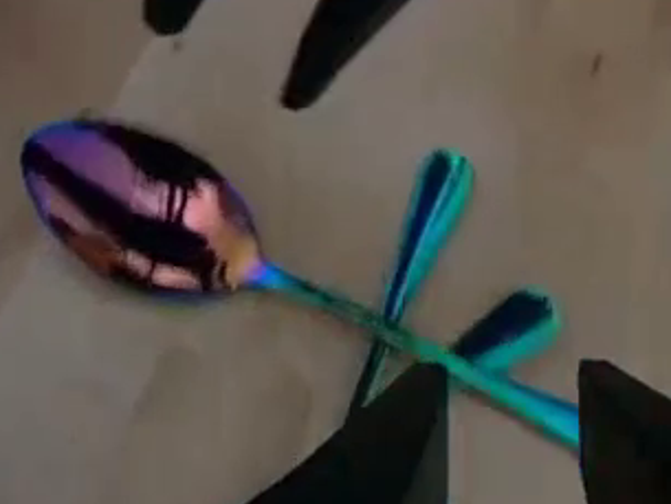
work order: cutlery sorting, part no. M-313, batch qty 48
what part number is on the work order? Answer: part no. M-313
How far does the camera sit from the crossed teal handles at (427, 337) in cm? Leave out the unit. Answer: 21.3
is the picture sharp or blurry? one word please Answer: blurry
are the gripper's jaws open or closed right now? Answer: they're open, with a clear gap between them.
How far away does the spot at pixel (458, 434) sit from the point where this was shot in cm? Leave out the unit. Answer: 20.2
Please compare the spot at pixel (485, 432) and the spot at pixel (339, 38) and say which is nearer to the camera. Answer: spot at pixel (339, 38)
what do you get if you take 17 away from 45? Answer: 45 minus 17 is 28.
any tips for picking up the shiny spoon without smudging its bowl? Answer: grab it by the handle and keep off the polished bowl.
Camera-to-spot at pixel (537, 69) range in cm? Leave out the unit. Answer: 26.4
